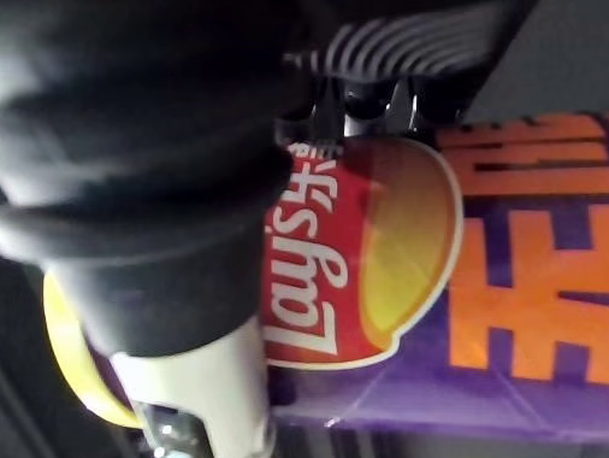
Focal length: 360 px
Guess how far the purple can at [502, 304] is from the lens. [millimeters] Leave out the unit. 76
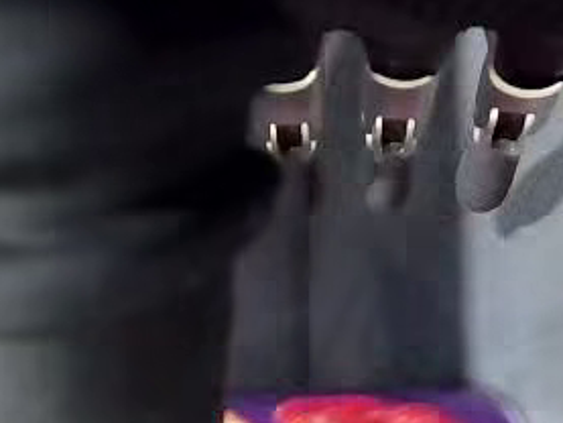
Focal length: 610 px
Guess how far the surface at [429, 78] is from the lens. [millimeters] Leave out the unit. 135
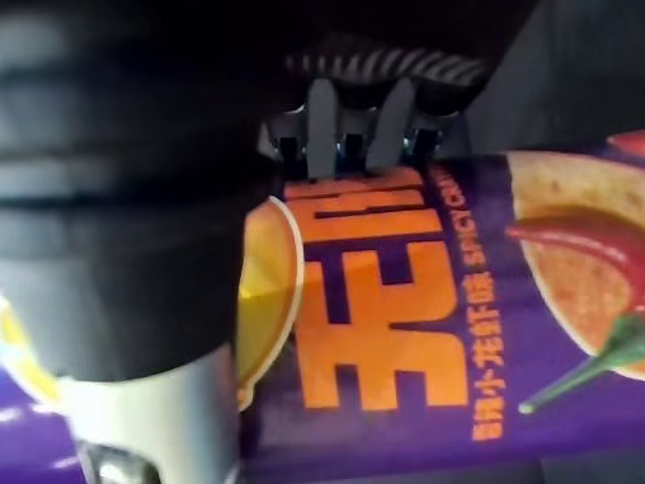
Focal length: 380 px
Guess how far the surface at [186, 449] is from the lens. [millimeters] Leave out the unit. 58
